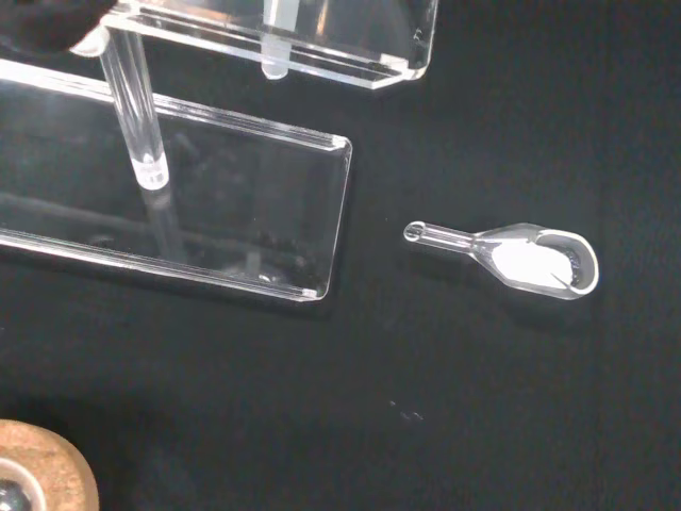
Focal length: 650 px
Q: is the surface at (521, 289) further away than 33 inches from cam
A: No
Q: please estimate depth for the surface at (178, 31)
A rough figure will do. Write numbers in words.
A: Seven inches
Q: depth of the surface at (294, 286)
A rough figure will do. Write numbers in words.
A: Thirteen inches
Q: From the camera's point of view, which is nearer: the surface at (535, 29) or the surface at (432, 395)?
A: The surface at (432, 395)
